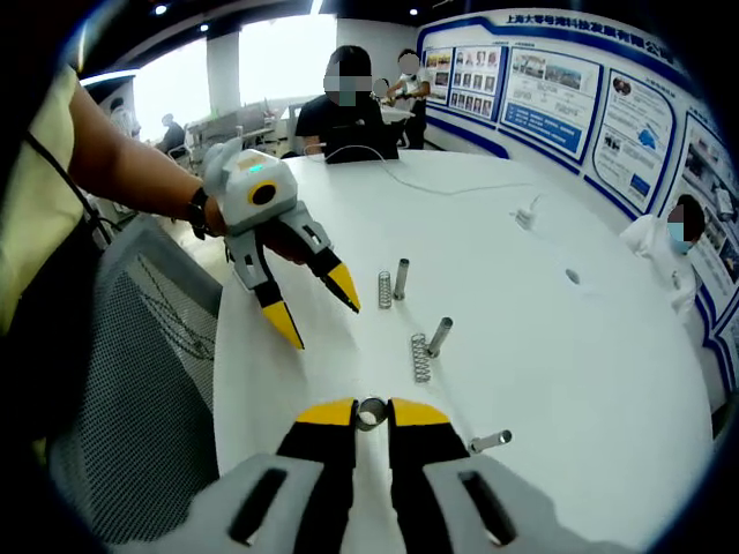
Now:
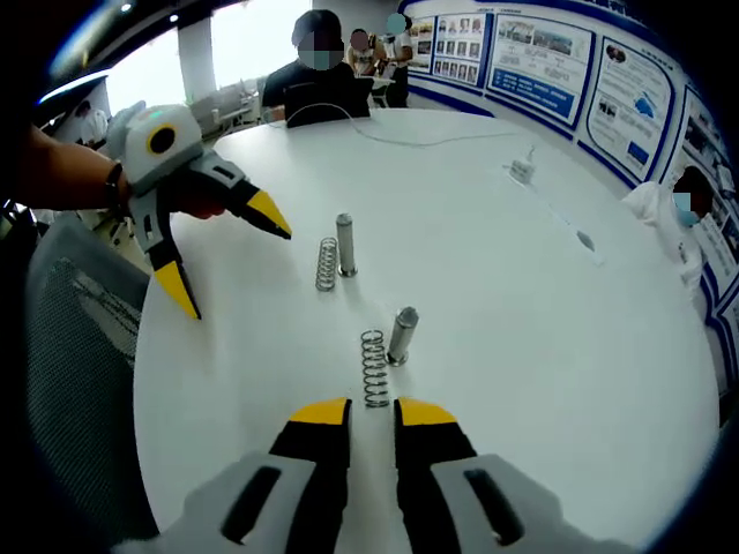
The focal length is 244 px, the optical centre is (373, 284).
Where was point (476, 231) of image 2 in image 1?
[486, 271]
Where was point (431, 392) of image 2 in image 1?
[456, 376]
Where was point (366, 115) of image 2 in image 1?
[396, 158]
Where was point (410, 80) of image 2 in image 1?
[428, 110]
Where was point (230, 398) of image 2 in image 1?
[317, 380]
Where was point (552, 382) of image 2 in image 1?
[537, 377]
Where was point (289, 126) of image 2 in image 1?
[328, 162]
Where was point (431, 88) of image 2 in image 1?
[447, 120]
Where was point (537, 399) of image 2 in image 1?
[526, 387]
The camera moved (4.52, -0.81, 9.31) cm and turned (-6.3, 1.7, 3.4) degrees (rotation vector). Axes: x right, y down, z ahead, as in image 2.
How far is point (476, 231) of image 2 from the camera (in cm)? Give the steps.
Match in image 1: (486, 271)
Lens distortion: too large to triangulate
Depth by eye ≈ 25.5 cm
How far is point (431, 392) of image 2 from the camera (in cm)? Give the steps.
Match in image 1: (456, 376)
Lens distortion: too large to triangulate
Depth by eye ≈ 15.0 cm
